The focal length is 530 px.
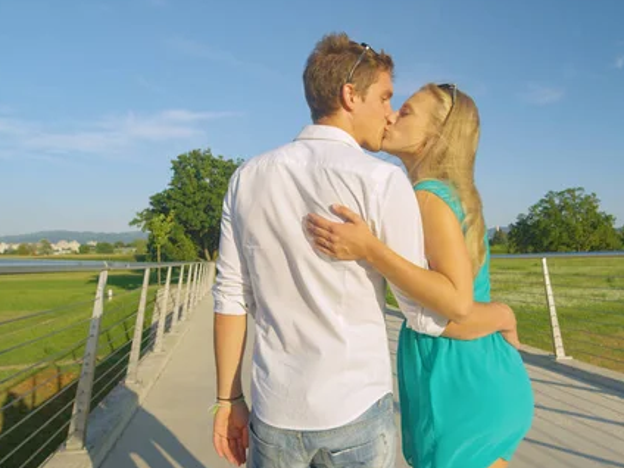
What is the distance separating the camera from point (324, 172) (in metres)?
1.02

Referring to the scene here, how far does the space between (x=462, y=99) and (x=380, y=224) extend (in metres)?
0.54

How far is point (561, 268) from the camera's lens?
2057 inches

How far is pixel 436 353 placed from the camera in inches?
49.2

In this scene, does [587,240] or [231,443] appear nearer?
[231,443]

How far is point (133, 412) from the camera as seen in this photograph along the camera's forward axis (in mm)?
3918

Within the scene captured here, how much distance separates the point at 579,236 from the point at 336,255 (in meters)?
74.5

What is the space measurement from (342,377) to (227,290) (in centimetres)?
36

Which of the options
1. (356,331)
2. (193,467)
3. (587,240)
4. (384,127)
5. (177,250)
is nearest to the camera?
(356,331)

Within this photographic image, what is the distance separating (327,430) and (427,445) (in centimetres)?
36

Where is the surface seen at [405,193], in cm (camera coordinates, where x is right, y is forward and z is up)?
(18, 101, 8)

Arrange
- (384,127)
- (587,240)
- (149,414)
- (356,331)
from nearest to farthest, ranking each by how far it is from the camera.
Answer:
1. (356,331)
2. (384,127)
3. (149,414)
4. (587,240)

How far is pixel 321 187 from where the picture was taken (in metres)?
1.03

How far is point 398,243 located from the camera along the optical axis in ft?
3.35

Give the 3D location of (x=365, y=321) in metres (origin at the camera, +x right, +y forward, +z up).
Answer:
(0.11, 1.05, -0.18)

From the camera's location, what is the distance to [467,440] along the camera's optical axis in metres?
1.21

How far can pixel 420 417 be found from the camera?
129 centimetres

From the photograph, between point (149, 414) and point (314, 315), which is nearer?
point (314, 315)

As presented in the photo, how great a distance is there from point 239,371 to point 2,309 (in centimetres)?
3364

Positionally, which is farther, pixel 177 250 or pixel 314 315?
pixel 177 250

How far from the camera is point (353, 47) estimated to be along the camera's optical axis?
3.70 feet

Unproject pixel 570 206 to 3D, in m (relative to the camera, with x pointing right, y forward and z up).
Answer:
(36.63, 71.68, 3.89)

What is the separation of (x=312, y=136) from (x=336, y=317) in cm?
38
